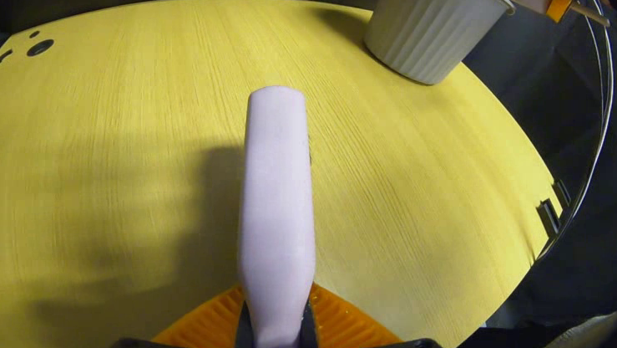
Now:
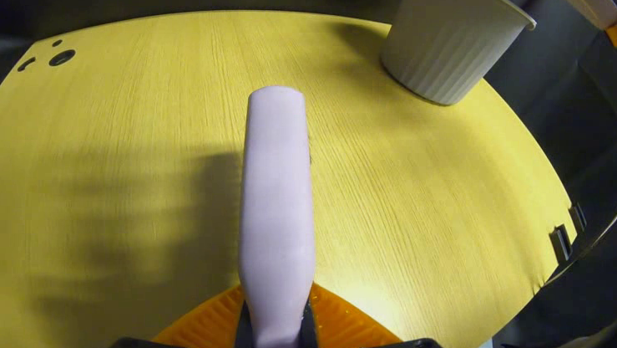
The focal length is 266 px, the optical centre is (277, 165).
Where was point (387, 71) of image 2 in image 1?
[371, 53]
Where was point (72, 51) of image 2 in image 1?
[50, 41]
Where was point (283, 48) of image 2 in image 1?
[269, 33]
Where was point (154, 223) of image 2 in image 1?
[150, 223]
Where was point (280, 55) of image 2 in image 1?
[267, 39]
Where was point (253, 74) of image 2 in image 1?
[241, 57]
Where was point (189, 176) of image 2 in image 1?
[183, 172]
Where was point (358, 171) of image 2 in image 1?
[354, 152]
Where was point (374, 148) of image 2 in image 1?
[366, 130]
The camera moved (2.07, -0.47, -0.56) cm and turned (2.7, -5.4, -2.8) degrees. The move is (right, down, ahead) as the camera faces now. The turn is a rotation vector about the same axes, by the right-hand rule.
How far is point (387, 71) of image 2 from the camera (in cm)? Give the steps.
In image 1: (371, 53)
Lens distortion: too large to triangulate
Depth by eye ≈ 37.3 cm
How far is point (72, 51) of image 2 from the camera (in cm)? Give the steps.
In image 1: (50, 41)
Lens distortion: too large to triangulate
Depth by eye ≈ 30.0 cm
